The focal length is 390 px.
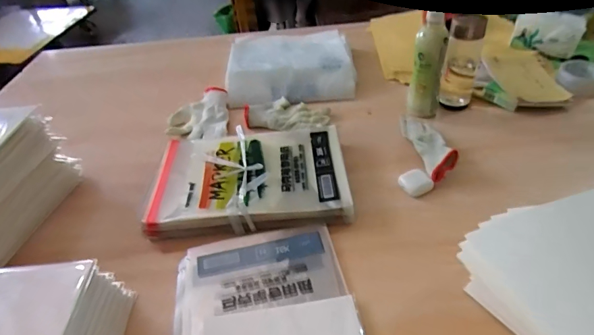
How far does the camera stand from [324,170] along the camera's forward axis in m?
0.669

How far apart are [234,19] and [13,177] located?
7.501 ft

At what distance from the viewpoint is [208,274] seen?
21.98 inches

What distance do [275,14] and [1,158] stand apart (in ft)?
6.518

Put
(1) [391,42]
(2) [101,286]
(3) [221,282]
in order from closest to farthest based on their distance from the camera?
(2) [101,286] < (3) [221,282] < (1) [391,42]

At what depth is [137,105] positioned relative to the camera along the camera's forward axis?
3.766 ft

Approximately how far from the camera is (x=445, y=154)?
0.670 m

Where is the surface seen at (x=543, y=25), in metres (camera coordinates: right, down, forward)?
(0.584, -0.336, 0.923)

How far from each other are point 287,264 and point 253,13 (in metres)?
2.366

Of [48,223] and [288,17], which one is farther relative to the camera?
[288,17]

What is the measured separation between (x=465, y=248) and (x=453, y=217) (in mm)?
136

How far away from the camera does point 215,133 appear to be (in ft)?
2.720

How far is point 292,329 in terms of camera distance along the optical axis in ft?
1.621

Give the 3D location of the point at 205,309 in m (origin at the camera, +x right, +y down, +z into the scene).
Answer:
(-0.122, 0.190, 0.521)

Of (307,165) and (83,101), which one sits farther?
(83,101)

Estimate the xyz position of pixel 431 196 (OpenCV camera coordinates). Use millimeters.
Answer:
(225, 49, 651)

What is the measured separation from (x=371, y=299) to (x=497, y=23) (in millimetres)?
869

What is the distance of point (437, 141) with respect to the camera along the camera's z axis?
0.720m

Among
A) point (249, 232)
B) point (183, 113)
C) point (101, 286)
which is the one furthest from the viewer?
point (183, 113)

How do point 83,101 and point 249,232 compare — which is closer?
point 249,232

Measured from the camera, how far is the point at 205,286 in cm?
54.7

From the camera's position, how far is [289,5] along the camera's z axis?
7.632 ft

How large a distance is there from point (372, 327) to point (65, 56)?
108.1cm
